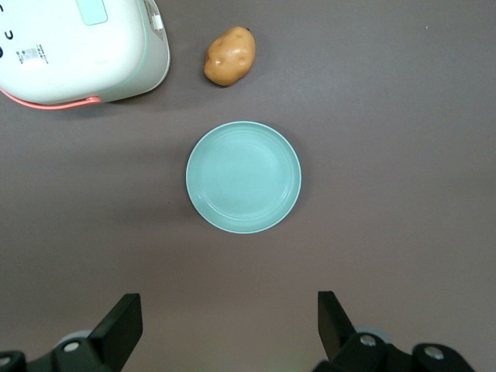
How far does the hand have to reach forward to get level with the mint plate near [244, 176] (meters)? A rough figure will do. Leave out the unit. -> 0.39
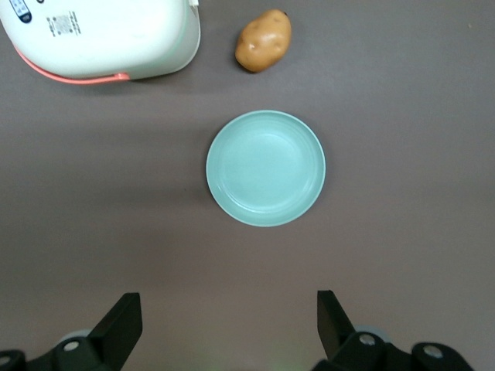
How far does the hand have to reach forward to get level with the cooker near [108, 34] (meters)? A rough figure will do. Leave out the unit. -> 0.17
